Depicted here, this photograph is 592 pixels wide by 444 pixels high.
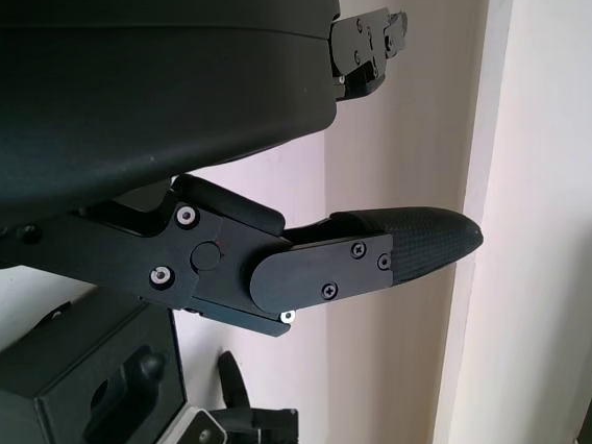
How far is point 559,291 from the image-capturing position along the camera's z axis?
1.730ft

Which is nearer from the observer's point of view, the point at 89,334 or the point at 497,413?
the point at 89,334

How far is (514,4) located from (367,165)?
234 millimetres

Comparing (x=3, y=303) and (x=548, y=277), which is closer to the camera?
(x=3, y=303)

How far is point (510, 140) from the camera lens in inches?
18.21

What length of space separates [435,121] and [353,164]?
113 millimetres

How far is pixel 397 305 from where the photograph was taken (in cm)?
57.7

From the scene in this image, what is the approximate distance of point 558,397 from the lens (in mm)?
602

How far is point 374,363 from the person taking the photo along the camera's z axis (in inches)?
25.10

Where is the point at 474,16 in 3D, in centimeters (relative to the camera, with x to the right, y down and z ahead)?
(19.0, -21.9, 42.3)

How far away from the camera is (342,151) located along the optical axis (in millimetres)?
532

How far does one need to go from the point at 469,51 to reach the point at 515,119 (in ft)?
0.302

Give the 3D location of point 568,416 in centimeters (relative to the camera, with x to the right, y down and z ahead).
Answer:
(40.8, 29.1, 61.4)

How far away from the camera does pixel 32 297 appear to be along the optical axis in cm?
15.5

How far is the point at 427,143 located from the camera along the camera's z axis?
497 mm

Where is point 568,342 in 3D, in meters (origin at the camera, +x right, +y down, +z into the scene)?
(0.373, 0.165, 0.557)

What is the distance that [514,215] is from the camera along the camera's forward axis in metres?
0.498

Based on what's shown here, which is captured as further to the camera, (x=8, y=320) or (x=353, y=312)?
(x=353, y=312)

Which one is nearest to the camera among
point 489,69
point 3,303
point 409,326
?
point 3,303

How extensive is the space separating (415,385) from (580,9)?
20.85 inches

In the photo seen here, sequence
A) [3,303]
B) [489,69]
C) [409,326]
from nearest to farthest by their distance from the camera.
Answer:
[3,303], [489,69], [409,326]

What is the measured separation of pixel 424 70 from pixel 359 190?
0.557 feet

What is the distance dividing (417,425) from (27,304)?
0.665m
